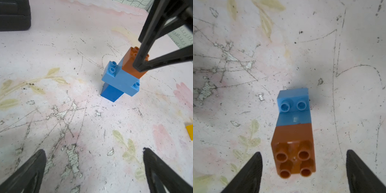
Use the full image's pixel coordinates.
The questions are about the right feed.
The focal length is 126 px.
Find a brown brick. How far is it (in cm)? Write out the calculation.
Position in the image: (292, 136)
Edges: (273, 153), (314, 149)
Size in pixels = √((314 - 273)² + (153 - 149)²) = 41 px
True size ≈ 2.9 cm
Depth = focal length × true size / size in pixels = 126 × 2.9 / 41 = 8.9 cm
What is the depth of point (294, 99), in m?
0.122
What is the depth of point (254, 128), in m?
0.203
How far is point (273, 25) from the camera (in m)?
0.154
